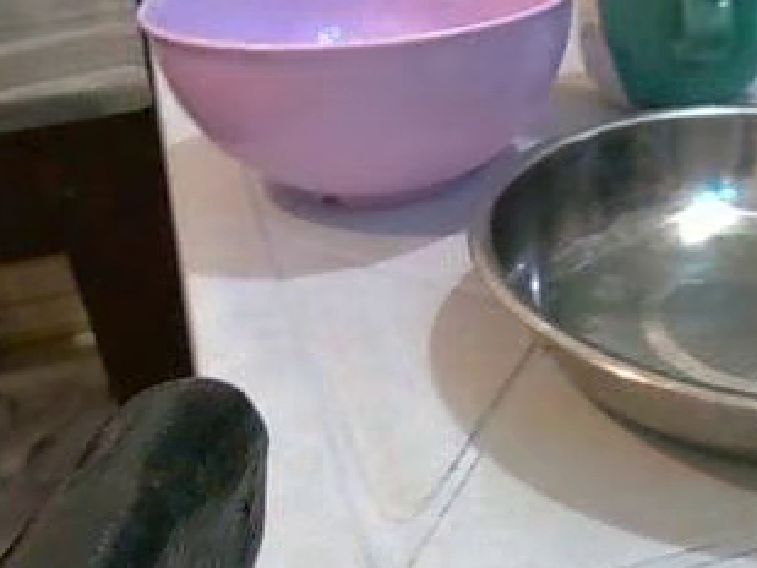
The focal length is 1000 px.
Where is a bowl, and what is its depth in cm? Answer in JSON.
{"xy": [368, 72], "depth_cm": 27.7}
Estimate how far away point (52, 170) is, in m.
0.492
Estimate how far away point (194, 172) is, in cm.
37.5
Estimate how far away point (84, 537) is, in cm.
6.8
